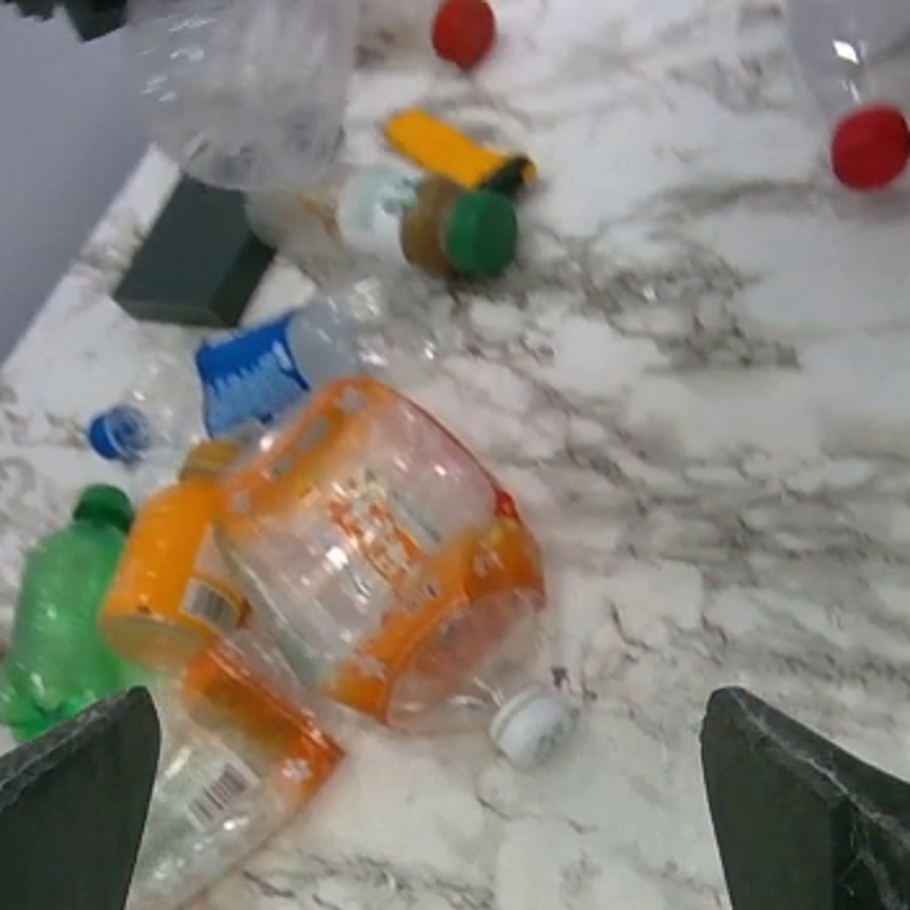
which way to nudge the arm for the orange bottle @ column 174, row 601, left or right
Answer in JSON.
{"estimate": "left"}
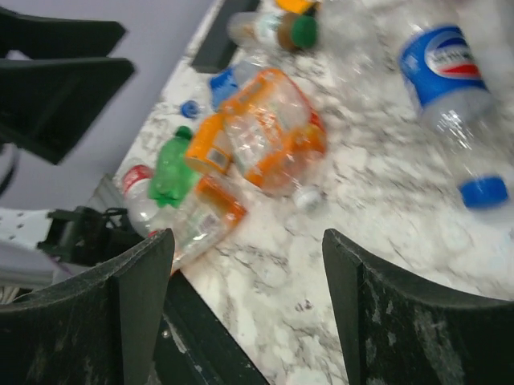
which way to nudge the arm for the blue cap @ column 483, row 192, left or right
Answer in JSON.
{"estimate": "right"}
